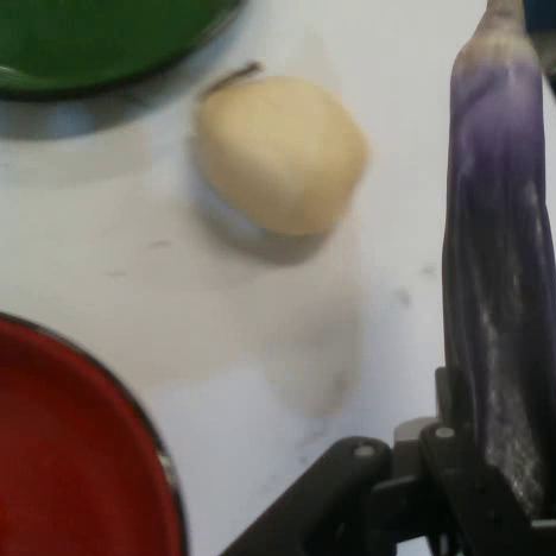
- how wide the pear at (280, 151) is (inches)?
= 3.4
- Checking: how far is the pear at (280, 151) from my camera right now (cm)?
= 34.3
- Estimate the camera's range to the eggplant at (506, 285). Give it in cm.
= 17.4
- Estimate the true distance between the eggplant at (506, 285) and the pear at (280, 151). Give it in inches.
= 7.8
